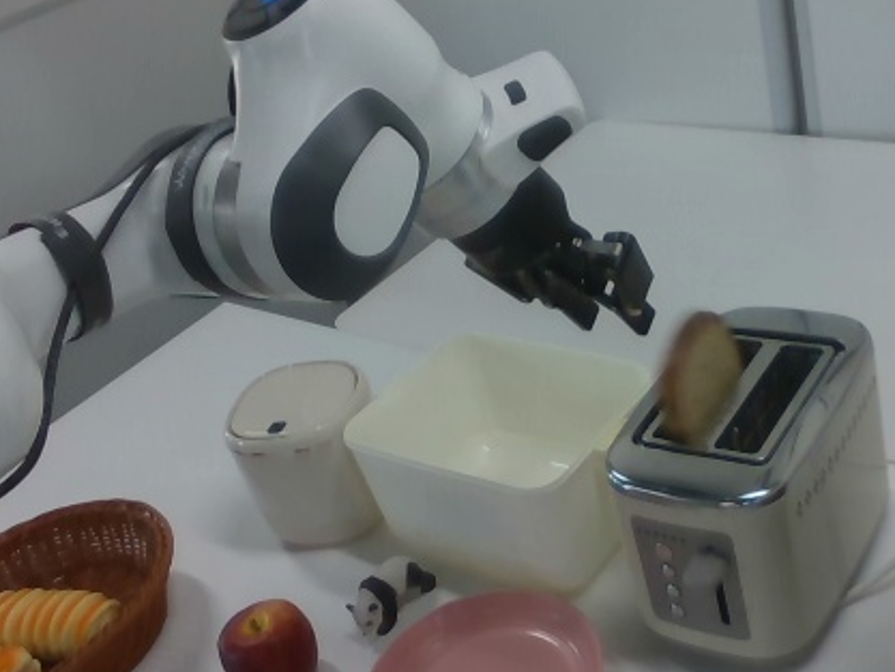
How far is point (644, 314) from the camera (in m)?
0.90
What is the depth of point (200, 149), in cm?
71.5
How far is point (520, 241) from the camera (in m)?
0.81
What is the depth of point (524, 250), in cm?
81.3
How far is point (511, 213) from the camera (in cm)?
79.3
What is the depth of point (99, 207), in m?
0.71
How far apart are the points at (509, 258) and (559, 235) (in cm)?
3.5
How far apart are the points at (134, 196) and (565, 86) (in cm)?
25.3
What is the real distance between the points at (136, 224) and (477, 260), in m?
0.21
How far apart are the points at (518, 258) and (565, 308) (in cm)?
11.8
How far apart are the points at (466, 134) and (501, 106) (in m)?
0.04
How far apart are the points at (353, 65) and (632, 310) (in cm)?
28.9
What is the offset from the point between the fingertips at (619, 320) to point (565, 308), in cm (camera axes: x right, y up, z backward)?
-3.9, 0.9, 0.9
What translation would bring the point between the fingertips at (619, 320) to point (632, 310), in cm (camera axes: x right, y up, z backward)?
0.6, 0.6, 4.5
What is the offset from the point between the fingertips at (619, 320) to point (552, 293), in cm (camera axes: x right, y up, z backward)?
-4.8, 1.9, 1.7
